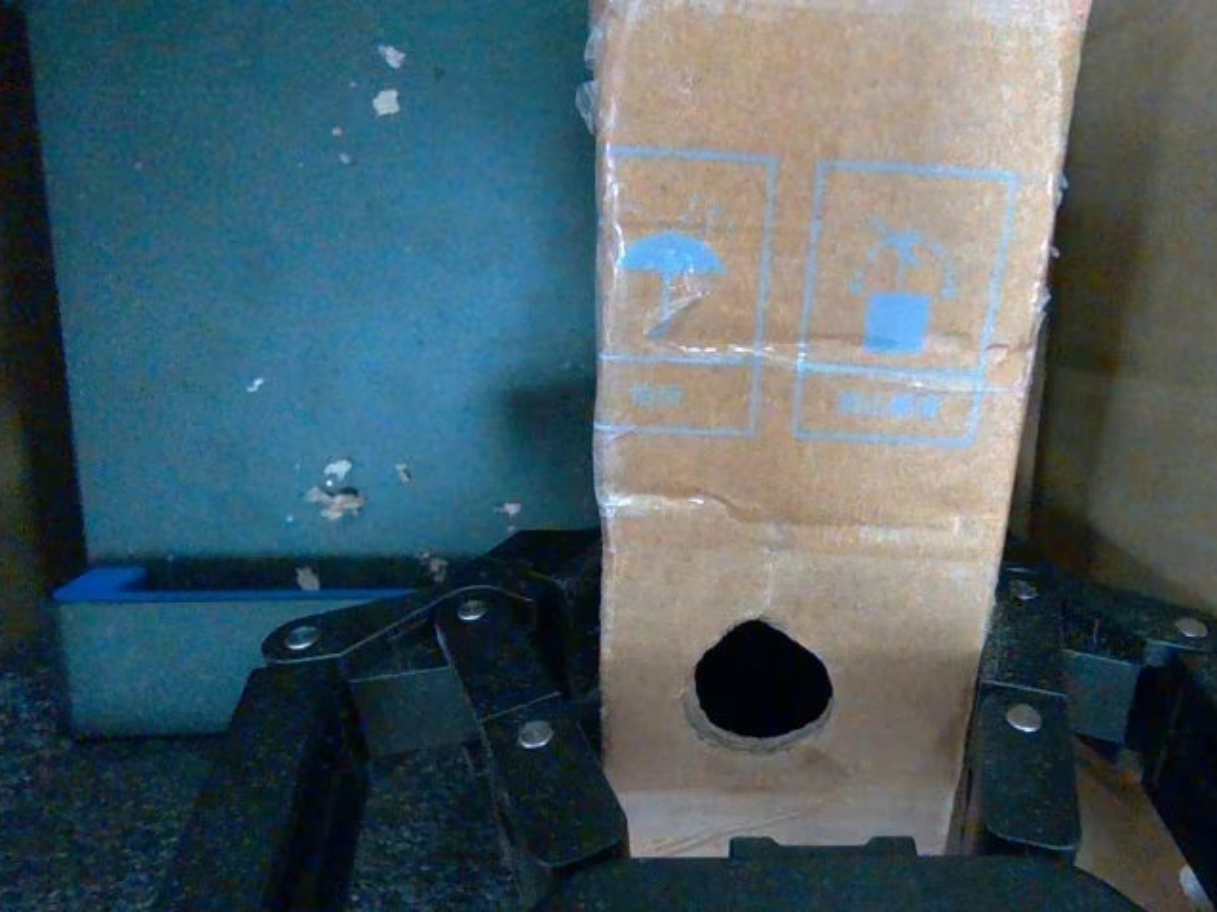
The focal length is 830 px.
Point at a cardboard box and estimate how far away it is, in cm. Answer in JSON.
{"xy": [833, 132], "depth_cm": 8.9}
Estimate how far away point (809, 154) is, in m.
0.090
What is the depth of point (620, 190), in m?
0.090
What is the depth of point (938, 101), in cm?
8.9
